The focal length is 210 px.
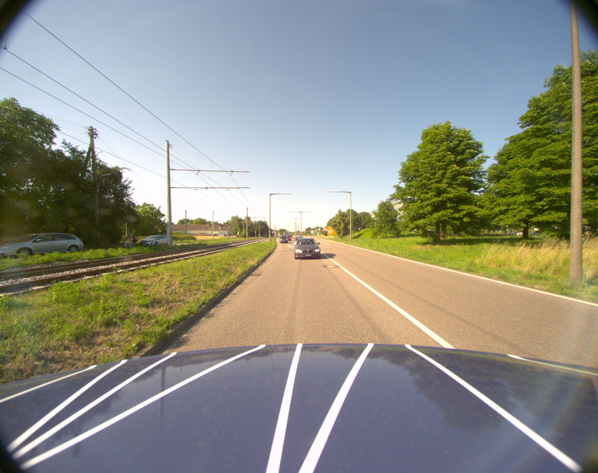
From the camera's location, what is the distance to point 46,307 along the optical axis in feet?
10.8

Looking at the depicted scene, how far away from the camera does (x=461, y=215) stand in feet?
53.9

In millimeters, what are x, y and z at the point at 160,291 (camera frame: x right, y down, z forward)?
(-3293, 1228, 4951)

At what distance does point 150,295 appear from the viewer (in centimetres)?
445

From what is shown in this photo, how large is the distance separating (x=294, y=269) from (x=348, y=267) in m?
2.85

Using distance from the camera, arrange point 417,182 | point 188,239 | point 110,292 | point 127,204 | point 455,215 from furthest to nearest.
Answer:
1. point 188,239
2. point 127,204
3. point 417,182
4. point 455,215
5. point 110,292

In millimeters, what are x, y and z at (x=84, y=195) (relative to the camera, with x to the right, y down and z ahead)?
(-19592, -3912, 19066)

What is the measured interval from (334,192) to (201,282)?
31.9 m

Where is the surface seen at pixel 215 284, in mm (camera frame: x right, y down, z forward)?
(-2710, 1444, 6708)

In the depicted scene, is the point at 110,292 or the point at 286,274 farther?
the point at 286,274

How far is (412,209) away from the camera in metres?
17.8

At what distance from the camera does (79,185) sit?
19.0 m

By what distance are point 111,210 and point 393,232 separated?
4960 cm

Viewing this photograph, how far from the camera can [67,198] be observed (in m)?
18.5

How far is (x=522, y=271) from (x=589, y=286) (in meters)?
2.43

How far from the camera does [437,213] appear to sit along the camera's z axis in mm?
18813

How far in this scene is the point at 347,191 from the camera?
35.5 metres

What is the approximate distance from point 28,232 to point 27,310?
22.9 meters

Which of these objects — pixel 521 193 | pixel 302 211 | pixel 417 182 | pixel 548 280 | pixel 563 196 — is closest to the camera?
pixel 548 280

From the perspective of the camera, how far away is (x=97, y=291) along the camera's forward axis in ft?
13.9

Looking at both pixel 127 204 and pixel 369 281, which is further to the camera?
pixel 127 204

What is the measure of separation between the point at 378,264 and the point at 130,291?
35.6 ft

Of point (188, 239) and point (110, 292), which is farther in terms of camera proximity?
point (188, 239)
